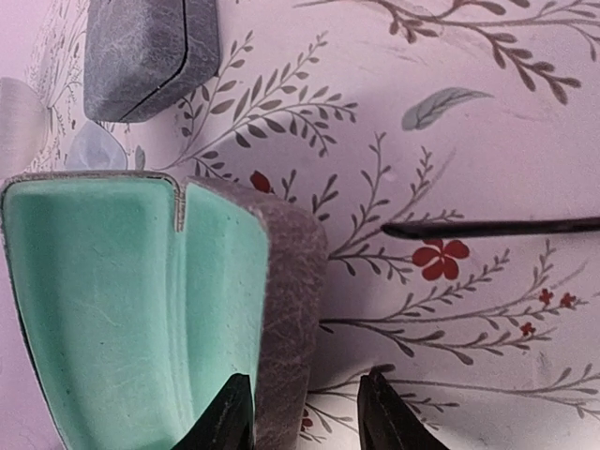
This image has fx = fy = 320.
- Estimate the camera's range to pixel <510, 217>. [cm]
- About 6.7 cm
- Estimate the camera's range to pixel <339, 101>. [cm]
- About 8.8 cm
- Estimate the camera's range to pixel <532, 145>. [cm]
- About 6.2 cm
- Estimate the camera's range to pixel <504, 90>. [cm]
- About 6.3 cm
- Estimate the camera's range to pixel <510, 330>. [cm]
- About 6.9 cm
